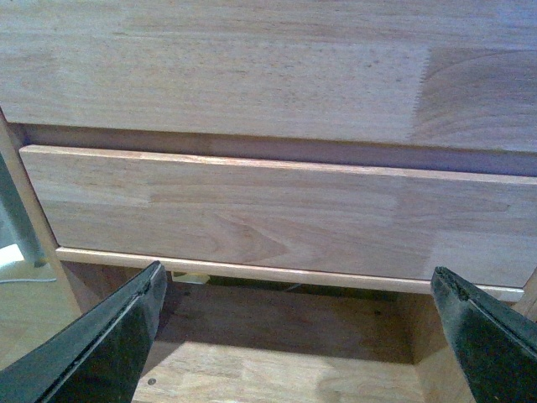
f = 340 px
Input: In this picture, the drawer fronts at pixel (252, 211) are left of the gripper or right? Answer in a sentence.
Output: Pretty sure it's left.
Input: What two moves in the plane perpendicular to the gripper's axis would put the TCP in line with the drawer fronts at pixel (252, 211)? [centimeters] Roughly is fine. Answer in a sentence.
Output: You'd move 2 centimeters to the left and 10 centimeters down.
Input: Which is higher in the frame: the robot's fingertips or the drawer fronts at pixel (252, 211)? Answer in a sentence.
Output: In the frame, the drawer fronts at pixel (252, 211) appears higher than the robot's fingertips.
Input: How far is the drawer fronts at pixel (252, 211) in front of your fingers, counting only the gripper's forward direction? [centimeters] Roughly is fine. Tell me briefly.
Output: About 20 centimeters, forward only.
